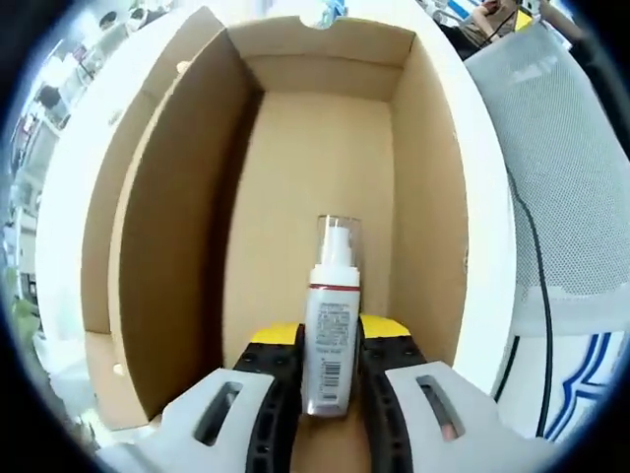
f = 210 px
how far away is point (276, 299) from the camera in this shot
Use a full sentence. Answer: The camera sees point (276, 299) at a depth of 14.8 centimeters.
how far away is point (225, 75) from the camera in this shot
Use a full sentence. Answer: The camera sees point (225, 75) at a depth of 12.1 centimeters.
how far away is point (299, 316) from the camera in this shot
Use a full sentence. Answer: The camera sees point (299, 316) at a depth of 14.7 centimeters.
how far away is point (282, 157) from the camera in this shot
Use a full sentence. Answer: The camera sees point (282, 157) at a depth of 16.6 centimeters.
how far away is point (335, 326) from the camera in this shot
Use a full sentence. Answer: The camera sees point (335, 326) at a depth of 9.7 centimeters.
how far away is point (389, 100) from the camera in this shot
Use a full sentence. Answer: The camera sees point (389, 100) at a depth of 17.4 centimeters.
